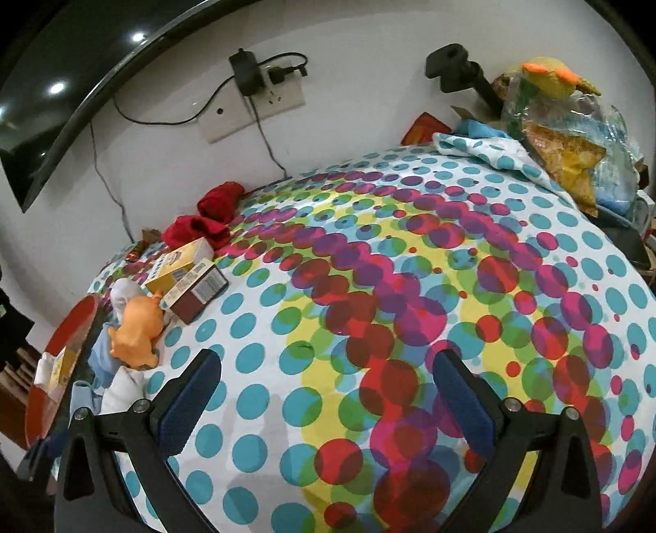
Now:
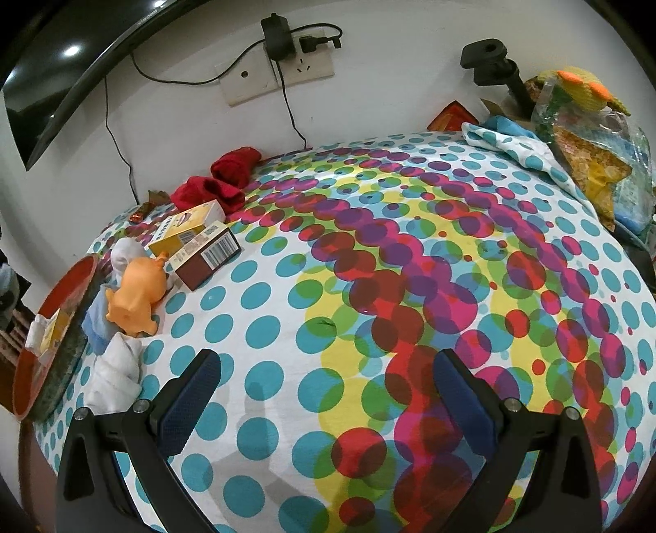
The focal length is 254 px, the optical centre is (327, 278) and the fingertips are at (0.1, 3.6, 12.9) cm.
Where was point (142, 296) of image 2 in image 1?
[142, 332]
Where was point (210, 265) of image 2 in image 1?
[201, 300]
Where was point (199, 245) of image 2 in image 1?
[189, 282]
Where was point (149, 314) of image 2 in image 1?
[149, 348]
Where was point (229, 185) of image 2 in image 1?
[215, 222]
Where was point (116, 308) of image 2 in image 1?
[119, 344]
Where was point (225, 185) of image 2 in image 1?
[211, 222]
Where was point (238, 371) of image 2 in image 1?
[230, 395]
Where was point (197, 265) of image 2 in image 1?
[189, 300]
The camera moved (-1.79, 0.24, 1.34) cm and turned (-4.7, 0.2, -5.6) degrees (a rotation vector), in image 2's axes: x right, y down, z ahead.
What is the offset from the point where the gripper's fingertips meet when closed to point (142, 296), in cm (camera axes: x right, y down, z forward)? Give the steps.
Same point in image 1: (142, 332)
Lens distortion: too large to triangulate
Estimated depth ~ 17.1 cm
Right of the camera ~ -15.4 cm
Down from the camera ~ 1.5 cm
Offset = (right, down, depth) - fingertips = (-15.4, 1.5, 17.1) - (0.1, 3.6, 12.9) = (-15.5, -2.1, 4.2) cm
Between the fingers? no
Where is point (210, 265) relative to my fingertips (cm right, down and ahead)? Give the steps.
Same point in image 1: (201, 300)
Lens distortion: too large to triangulate
Estimated depth ~ 20.5 cm
Right of the camera ~ -10.2 cm
Down from the camera ~ -1.2 cm
Offset = (right, down, depth) - fingertips = (-10.2, -1.2, 20.5) - (0.1, 3.6, 12.9) = (-10.3, -4.8, 7.6) cm
Between the fingers? no
